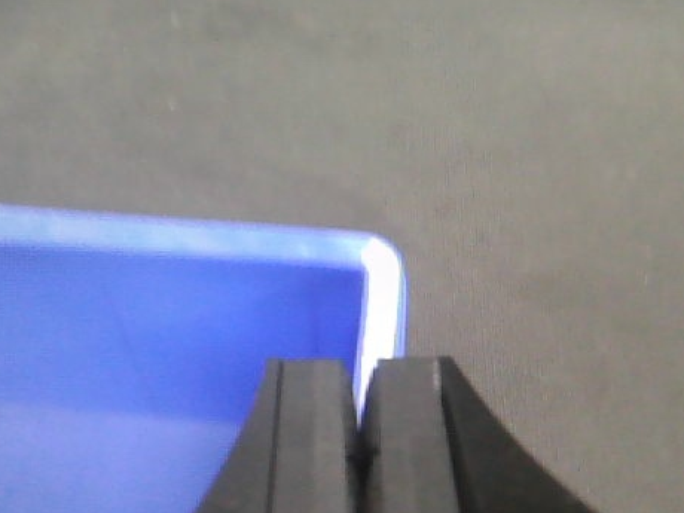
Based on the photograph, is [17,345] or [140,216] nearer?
[17,345]

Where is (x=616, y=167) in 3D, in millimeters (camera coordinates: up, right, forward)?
(74, 226, 603)

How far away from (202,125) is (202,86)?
0.174 feet

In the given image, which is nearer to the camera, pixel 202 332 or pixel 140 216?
pixel 202 332

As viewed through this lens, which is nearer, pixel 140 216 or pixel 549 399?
pixel 549 399

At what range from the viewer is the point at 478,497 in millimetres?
82

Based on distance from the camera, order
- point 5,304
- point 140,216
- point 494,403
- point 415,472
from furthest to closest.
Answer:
point 140,216 > point 494,403 > point 5,304 > point 415,472

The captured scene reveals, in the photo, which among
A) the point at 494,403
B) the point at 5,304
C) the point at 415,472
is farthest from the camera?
the point at 494,403

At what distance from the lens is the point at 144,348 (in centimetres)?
40.1

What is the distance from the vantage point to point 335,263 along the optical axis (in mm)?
327

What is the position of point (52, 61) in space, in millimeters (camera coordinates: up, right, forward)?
(189, -280, 710)

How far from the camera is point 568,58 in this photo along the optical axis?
0.688 metres

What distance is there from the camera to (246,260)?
0.331m

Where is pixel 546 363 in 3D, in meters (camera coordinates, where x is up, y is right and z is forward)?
(-0.071, 0.136, 0.495)

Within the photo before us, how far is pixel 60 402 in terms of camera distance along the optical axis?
463 mm

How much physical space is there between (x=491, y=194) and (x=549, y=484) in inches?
20.29

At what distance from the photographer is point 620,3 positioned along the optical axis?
738mm

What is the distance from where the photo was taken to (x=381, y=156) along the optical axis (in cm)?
61.5

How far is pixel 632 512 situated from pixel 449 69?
0.411 meters

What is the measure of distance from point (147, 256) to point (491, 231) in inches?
12.07

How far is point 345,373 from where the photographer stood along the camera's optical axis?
0.368ft

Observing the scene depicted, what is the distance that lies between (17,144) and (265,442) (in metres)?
0.621

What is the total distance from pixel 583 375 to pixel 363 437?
0.423 m
